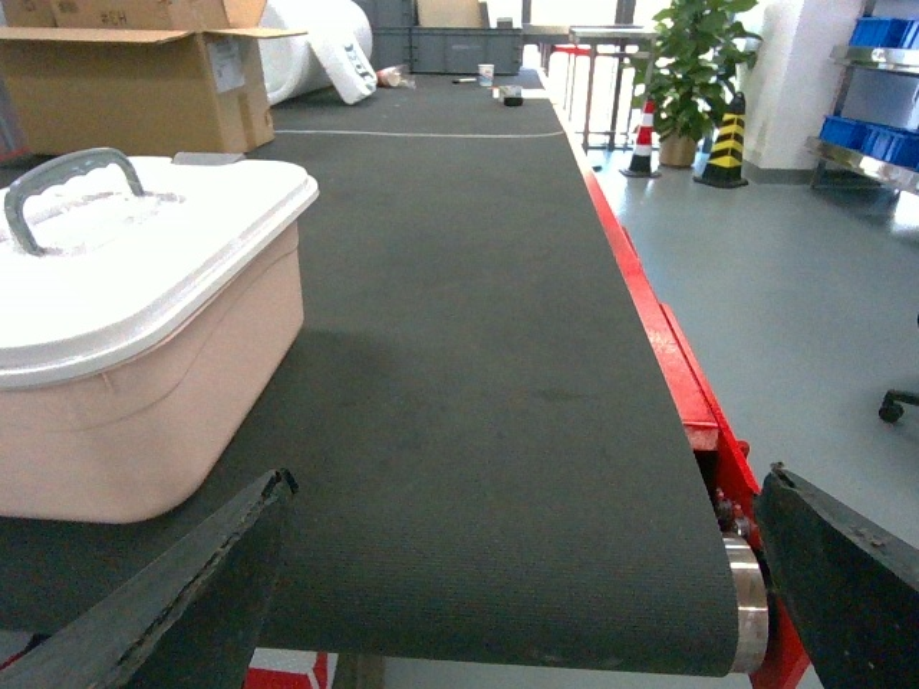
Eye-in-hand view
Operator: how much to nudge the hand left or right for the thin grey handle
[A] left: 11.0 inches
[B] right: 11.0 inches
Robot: [A]
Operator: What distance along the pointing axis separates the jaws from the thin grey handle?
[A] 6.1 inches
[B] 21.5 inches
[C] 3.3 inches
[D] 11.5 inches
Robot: [D]
